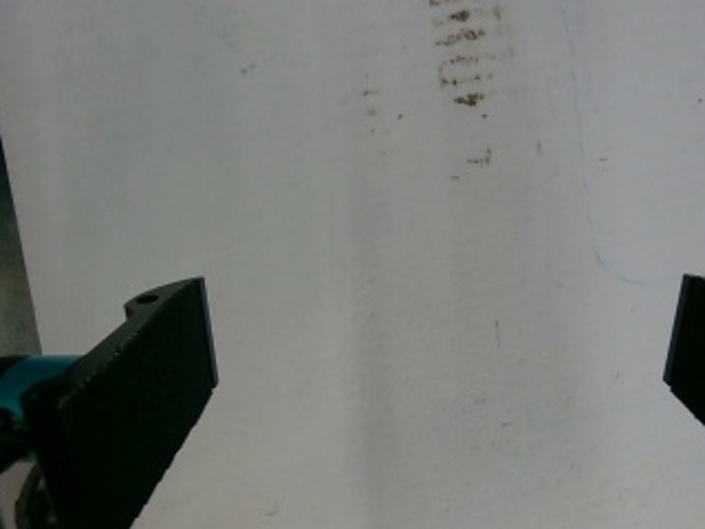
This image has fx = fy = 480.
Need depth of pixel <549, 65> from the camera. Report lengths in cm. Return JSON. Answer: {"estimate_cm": 26.0}
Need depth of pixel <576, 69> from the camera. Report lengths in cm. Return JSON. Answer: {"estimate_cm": 26.1}
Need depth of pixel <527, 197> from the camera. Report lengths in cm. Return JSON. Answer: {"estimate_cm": 26.3}
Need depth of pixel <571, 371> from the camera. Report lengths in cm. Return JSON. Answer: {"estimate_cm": 26.9}
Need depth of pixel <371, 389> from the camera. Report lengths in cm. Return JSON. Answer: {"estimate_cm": 26.2}
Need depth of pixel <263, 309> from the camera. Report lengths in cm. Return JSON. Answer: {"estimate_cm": 25.7}
